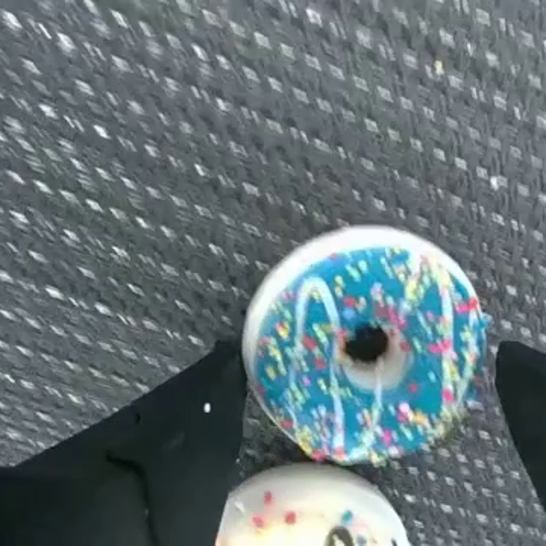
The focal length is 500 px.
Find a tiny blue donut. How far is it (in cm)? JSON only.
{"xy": [366, 326], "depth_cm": 9.8}
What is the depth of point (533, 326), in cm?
11.8
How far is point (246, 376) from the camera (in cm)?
10.4
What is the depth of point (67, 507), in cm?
4.5
